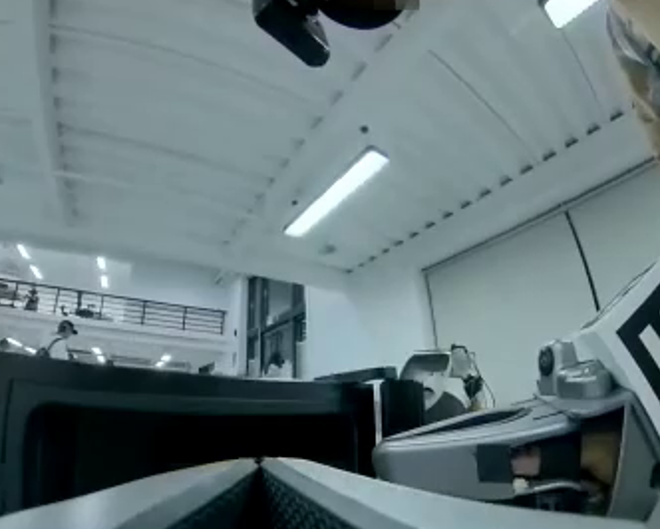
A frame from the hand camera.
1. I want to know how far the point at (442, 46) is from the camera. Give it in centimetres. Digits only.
172.3
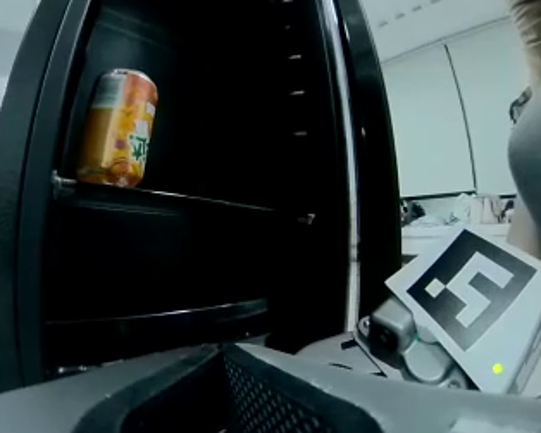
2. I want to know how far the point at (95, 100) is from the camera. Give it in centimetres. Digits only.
18.3
